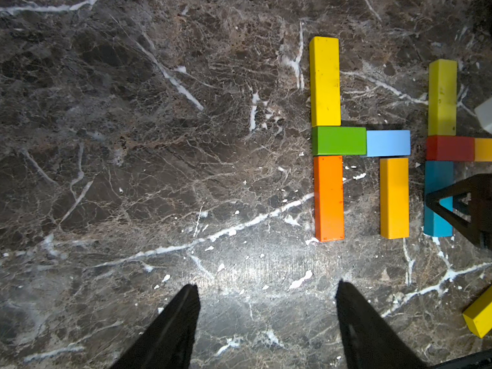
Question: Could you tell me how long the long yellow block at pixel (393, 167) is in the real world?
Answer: 3.5 inches

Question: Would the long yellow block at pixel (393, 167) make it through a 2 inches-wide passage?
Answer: yes

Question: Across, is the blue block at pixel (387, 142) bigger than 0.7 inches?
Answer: yes

